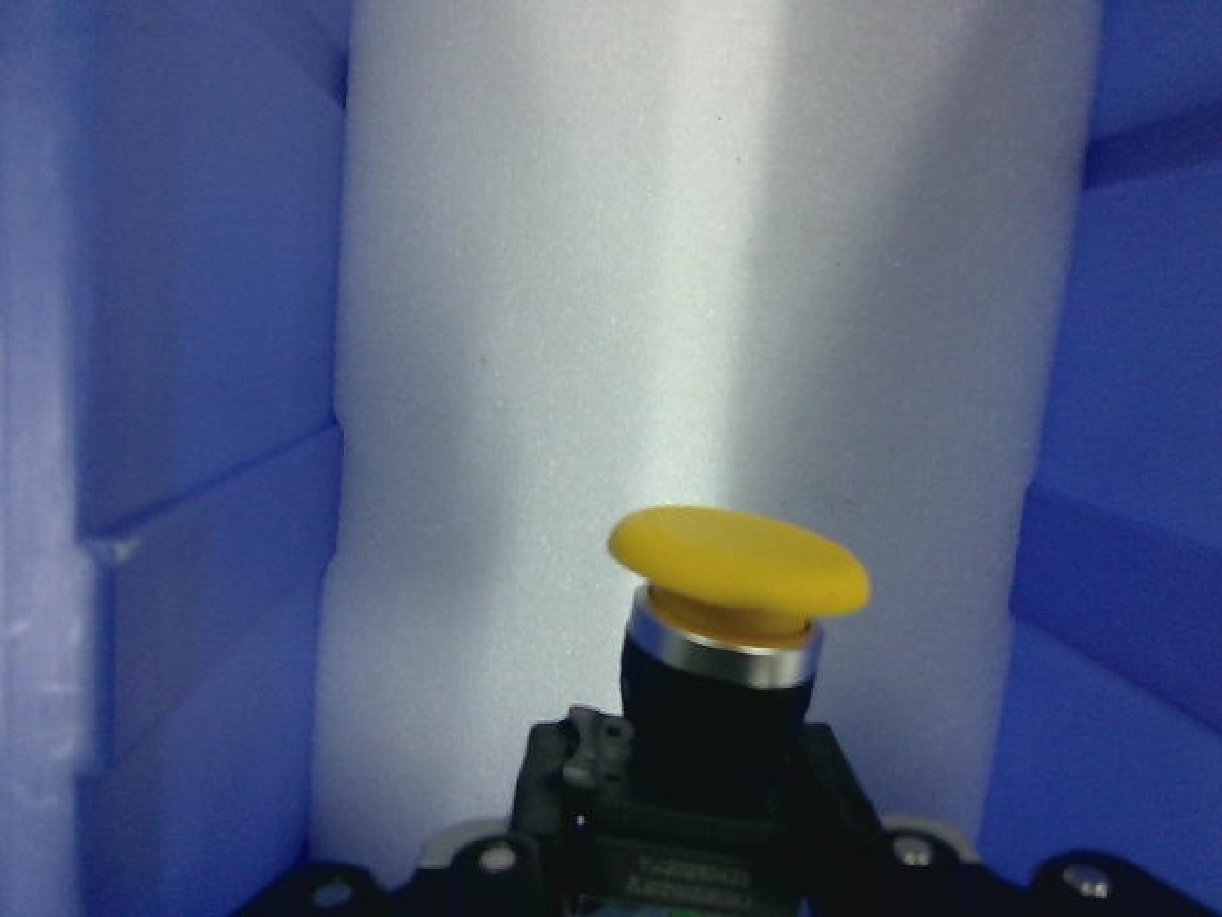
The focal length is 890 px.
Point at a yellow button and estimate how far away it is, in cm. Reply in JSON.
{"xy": [736, 577], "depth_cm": 13.5}
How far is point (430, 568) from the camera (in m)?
0.218
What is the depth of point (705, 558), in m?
0.138
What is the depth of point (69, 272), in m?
0.102
